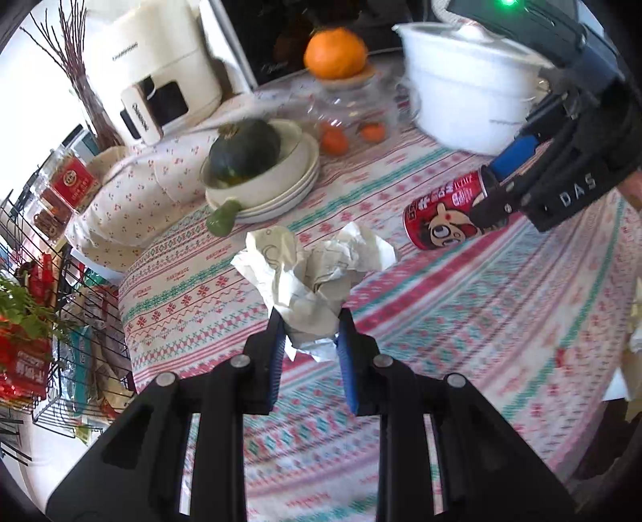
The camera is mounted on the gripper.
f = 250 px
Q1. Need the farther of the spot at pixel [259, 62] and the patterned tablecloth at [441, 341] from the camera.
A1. the spot at pixel [259, 62]

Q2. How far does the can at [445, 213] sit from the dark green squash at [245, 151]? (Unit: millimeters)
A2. 226 mm

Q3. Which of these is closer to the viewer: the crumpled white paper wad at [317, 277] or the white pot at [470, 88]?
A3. the crumpled white paper wad

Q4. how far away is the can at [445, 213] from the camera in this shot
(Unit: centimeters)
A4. 15.6 cm

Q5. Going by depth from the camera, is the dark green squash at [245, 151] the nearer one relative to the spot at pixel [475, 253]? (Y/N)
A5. N

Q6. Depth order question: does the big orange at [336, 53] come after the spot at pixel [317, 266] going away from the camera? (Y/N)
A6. Y

